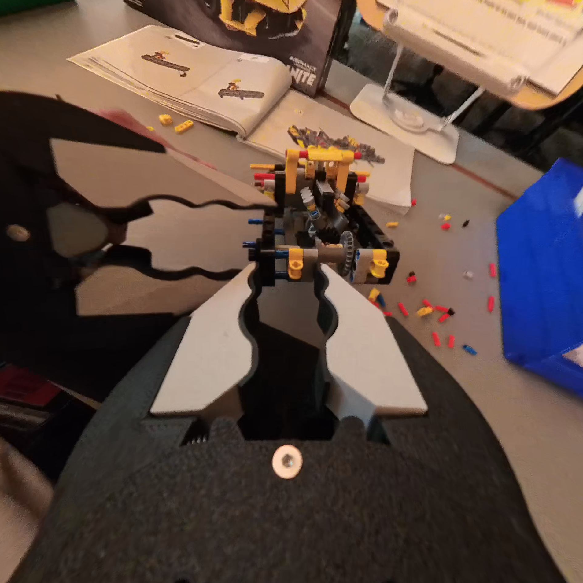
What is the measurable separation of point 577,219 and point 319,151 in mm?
306

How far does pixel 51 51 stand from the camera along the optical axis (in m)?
0.346

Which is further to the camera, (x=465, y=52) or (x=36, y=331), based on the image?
(x=465, y=52)

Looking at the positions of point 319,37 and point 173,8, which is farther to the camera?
point 173,8

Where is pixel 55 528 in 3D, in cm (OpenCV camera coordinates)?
(-4.2, 4.3, 4.4)

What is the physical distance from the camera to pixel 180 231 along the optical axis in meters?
0.266

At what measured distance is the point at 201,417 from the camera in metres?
0.062

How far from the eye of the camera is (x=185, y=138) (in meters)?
0.332

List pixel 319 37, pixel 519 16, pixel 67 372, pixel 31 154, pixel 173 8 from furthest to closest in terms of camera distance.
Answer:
1. pixel 173 8
2. pixel 319 37
3. pixel 519 16
4. pixel 67 372
5. pixel 31 154

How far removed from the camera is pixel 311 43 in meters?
0.402

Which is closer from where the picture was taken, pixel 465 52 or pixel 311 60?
pixel 465 52

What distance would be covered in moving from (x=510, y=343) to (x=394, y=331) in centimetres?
29.8

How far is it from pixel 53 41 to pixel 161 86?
16.3 centimetres

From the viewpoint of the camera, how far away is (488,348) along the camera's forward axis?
0.947 ft

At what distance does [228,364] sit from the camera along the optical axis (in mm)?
75

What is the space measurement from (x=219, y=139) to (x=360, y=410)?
39.2cm

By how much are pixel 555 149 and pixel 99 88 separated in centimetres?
358.7

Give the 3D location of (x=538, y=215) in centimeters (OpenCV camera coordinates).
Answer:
(32.9, -10.0, 32.7)

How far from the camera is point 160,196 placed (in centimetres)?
11.6

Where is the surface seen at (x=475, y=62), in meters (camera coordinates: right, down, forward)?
(0.252, -0.312, 0.337)

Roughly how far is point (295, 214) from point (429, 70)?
330.5 centimetres

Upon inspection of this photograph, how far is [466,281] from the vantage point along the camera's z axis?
0.333 metres

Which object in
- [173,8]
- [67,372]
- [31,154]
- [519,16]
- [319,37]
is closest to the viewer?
[31,154]
